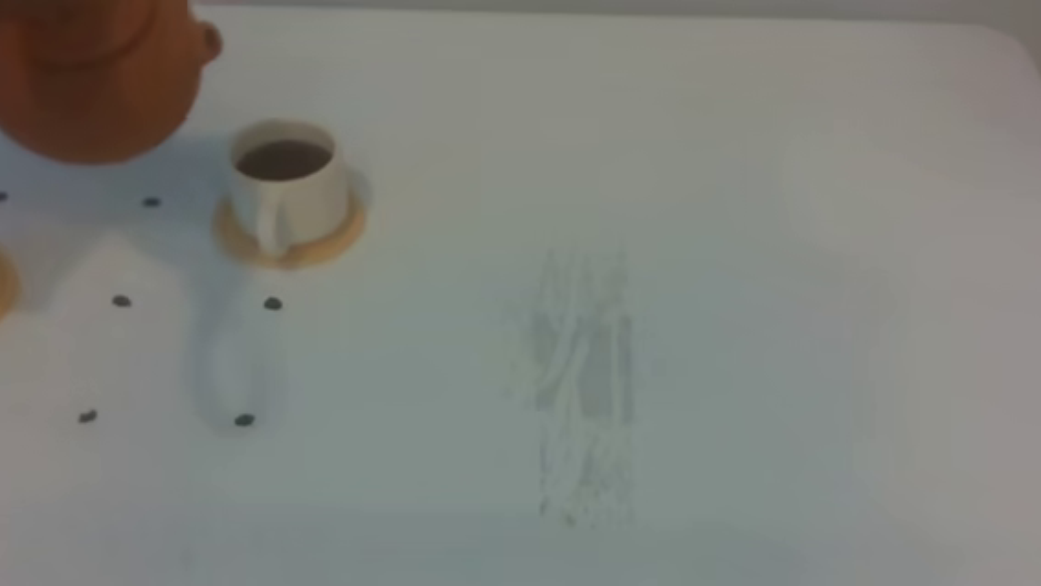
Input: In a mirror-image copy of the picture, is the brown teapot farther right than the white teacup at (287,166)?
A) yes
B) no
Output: A) yes
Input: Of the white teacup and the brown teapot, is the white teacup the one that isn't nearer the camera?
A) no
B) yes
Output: B) yes
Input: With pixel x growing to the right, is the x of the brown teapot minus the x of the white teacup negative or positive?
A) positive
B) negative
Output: B) negative
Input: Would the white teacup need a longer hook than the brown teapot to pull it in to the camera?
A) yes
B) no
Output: A) yes
